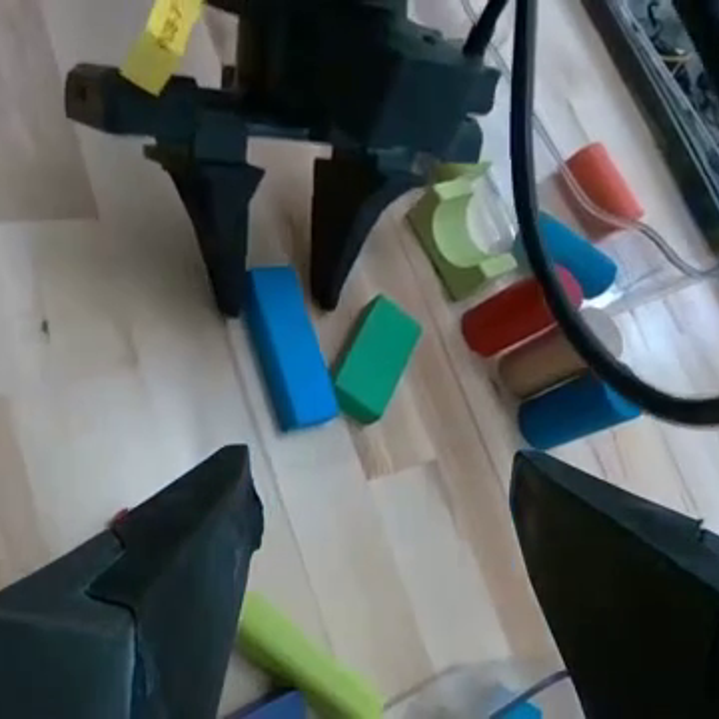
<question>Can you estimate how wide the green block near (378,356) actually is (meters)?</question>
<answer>0.032m</answer>
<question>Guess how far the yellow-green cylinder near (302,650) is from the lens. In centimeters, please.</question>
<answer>23.3cm</answer>
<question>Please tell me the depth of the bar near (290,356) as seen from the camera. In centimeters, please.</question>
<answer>28.8cm</answer>
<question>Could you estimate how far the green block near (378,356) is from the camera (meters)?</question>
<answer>0.311m</answer>
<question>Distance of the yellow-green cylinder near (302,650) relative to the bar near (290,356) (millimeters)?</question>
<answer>121mm</answer>
